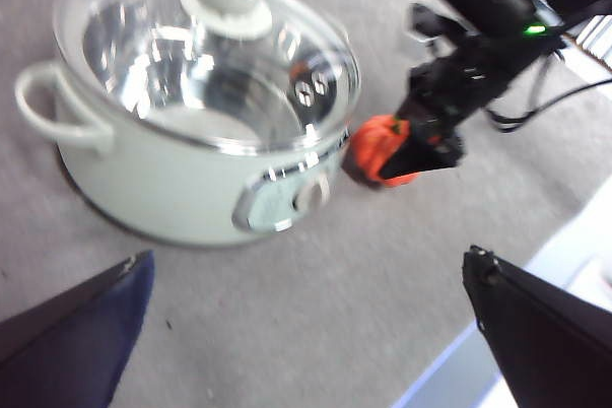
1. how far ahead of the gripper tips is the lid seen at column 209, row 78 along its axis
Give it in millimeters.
383
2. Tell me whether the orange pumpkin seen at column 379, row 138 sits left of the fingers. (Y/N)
N
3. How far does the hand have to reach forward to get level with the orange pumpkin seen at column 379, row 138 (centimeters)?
34.9
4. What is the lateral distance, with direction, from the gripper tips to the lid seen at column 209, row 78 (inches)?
left 4.3
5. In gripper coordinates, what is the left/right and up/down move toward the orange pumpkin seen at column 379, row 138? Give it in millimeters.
right 72 and down 66
